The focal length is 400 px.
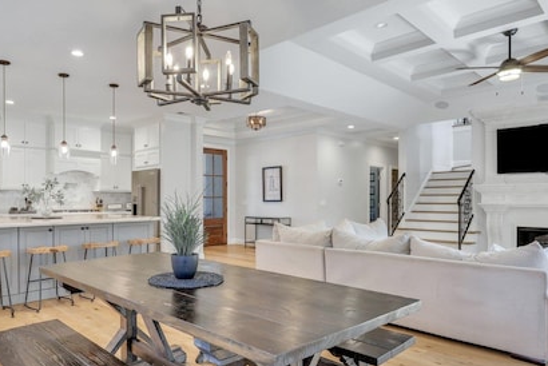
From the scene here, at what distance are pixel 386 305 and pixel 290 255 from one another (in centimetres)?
267

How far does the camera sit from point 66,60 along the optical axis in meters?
4.04

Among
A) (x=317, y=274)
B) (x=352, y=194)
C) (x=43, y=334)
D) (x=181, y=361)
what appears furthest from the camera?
(x=352, y=194)

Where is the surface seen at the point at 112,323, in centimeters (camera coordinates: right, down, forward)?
(-152, 133, 352)

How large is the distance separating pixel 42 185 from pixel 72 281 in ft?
17.4

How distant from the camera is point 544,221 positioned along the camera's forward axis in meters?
6.90

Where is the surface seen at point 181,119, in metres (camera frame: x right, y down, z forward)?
(-1.63, -1.09, 6.75)

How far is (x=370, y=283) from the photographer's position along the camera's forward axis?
12.5 feet

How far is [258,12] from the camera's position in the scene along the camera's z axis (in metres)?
3.19

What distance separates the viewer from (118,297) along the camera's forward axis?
5.89ft

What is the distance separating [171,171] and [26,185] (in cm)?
247

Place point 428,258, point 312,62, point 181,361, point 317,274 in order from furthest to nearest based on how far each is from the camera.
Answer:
point 312,62, point 317,274, point 428,258, point 181,361

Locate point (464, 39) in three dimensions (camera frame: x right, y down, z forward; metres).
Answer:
(2.11, -1.61, 4.95)

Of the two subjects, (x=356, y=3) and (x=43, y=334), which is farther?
(x=356, y=3)

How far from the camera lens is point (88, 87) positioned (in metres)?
5.02

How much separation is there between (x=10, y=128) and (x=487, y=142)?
8.10 metres

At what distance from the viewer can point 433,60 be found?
6.14 metres

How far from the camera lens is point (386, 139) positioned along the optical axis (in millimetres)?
10803

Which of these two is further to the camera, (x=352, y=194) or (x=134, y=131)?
(x=352, y=194)

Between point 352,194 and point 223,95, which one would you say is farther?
point 352,194

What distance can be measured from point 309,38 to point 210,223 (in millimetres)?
5680

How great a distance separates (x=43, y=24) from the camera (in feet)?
10.4

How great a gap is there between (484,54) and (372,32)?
1979mm
